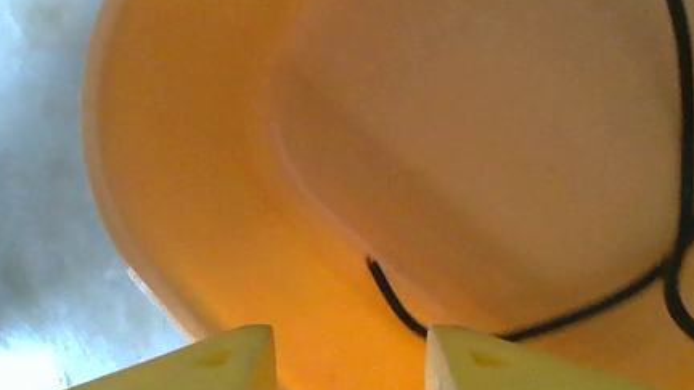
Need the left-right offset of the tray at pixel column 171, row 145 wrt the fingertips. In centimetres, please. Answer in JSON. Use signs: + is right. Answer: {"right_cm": -4.8}
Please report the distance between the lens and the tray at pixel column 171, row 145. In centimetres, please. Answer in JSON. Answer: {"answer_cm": 17.0}
